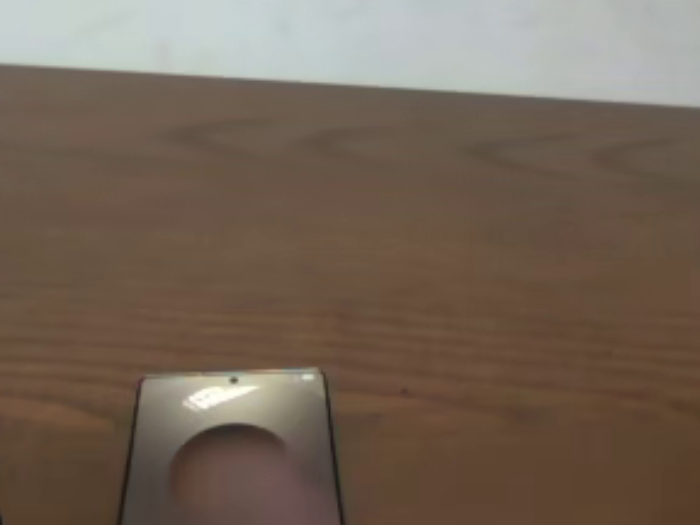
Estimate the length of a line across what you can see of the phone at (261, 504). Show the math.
Real size: about 7.7 cm
Endpoints: (122, 504), (341, 504)
Size in the image = 341 - 122 = 219 px
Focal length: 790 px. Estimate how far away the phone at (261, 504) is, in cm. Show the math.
Depth = focal length * real size / size in the image = 790 * 7.7 / 219 = 27.8 cm
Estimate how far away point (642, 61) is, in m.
0.64
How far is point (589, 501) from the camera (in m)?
0.30
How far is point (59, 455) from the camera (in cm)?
29.2
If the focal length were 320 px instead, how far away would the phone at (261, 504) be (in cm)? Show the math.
Depth = focal length * real size / size in the image = 320 * 7.7 / 219 = 11.3 cm
